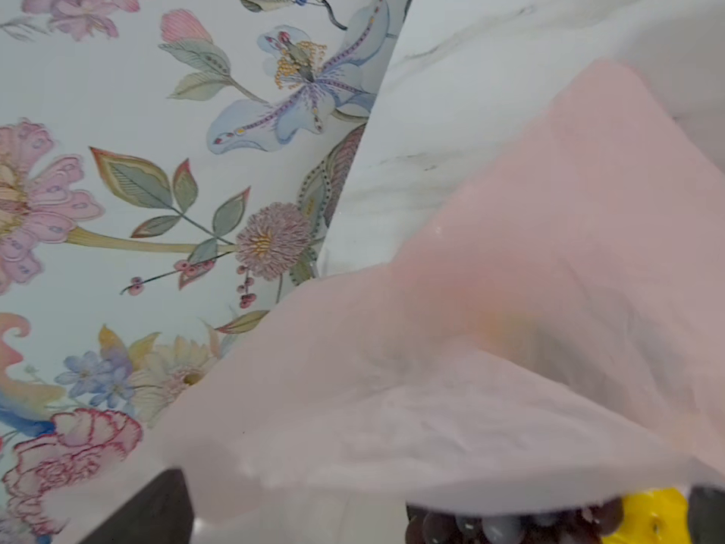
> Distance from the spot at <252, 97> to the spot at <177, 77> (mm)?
70
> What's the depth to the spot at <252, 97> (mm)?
522
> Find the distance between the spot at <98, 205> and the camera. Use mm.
514
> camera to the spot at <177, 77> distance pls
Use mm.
486
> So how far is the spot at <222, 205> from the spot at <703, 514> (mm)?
530
